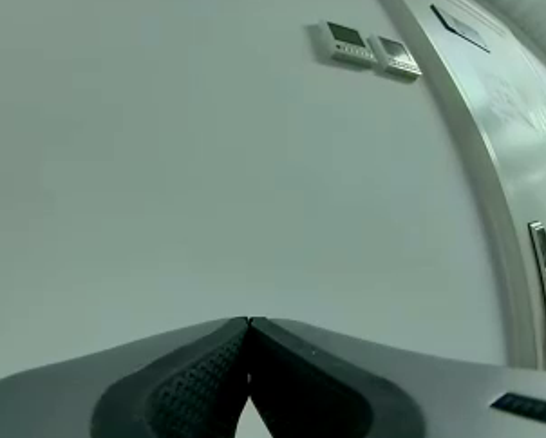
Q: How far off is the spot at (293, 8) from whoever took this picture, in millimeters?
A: 395 mm, roughly.
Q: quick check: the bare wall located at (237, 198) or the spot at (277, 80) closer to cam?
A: Closer: the bare wall located at (237, 198)
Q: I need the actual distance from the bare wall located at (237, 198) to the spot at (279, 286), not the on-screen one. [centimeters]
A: Straight line: 9.3 cm.
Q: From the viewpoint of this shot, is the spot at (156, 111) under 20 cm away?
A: No
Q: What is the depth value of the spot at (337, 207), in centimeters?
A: Close to 30.2 cm.
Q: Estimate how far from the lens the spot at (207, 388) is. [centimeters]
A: I'd estimate 8.0 cm.
